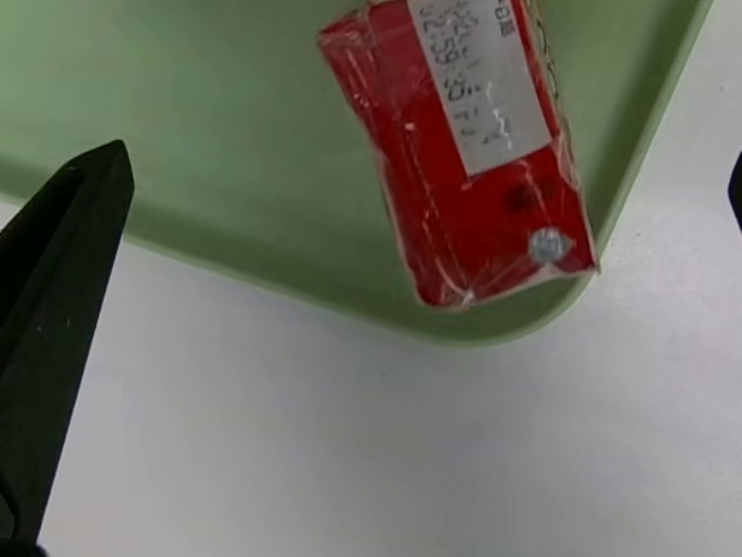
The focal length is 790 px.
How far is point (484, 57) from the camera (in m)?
0.10
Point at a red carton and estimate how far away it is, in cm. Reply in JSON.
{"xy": [436, 47], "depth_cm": 10.5}
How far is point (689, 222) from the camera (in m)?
0.20
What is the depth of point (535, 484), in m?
0.23
